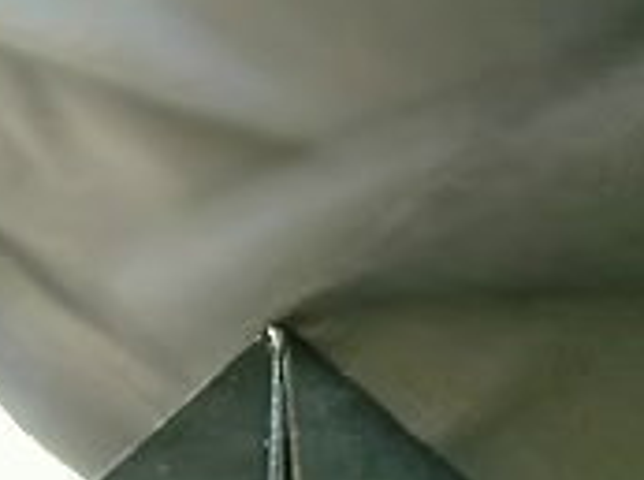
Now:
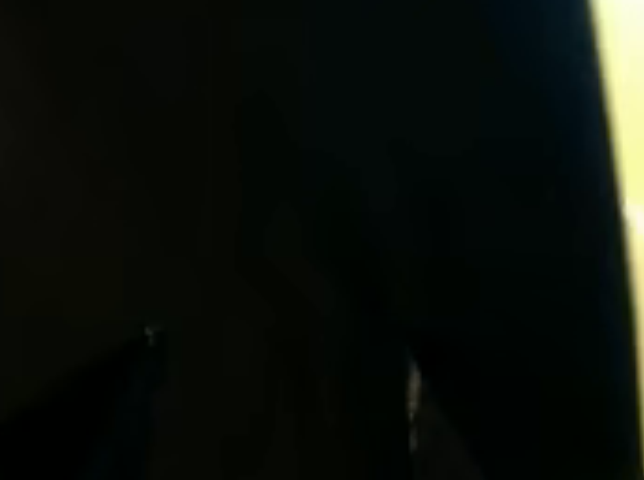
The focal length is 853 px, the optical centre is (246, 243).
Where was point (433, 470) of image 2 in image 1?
on the gripper
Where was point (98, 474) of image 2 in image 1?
on the gripper
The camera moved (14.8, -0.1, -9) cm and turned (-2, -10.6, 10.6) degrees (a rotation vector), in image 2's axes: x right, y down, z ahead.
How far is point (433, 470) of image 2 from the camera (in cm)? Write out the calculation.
Match in image 1: it moves with the camera, so can't triangulate
Estimated depth ~ 14.2 cm
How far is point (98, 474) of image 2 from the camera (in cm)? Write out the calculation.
Match in image 1: it moves with the camera, so can't triangulate
Estimated depth ~ 12.5 cm
